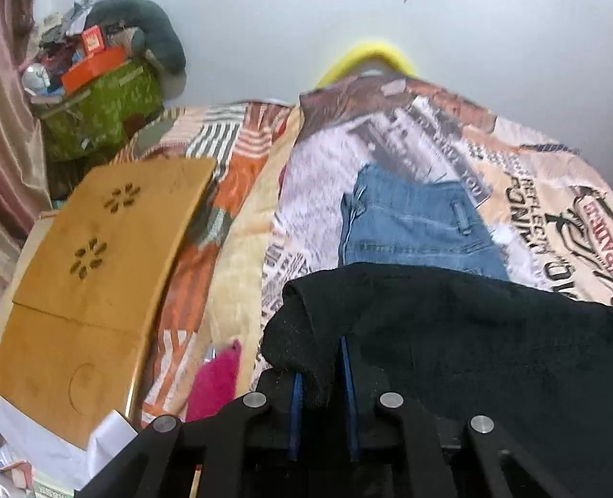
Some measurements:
Identify the one closer to the camera: pixel <116, 222> or pixel <275, 46>.
pixel <116, 222>
Estimate the real-world distance between pixel <567, 276> and pixel <279, 413>. Roughly is fine.
approx. 38 centimetres
Tell me the distance from the viewpoint to pixel <279, 413>. Roughly is fine.
approx. 7 centimetres
How far away does pixel <85, 154> sit from the point where this was shot? Roughly is fine.
approx. 99 centimetres
Tell me which of pixel <514, 68> and pixel <567, 276> sits nearer to the lens.
pixel <567, 276>
camera to pixel <536, 148> distance pls
Roughly is fine.
approx. 44 centimetres
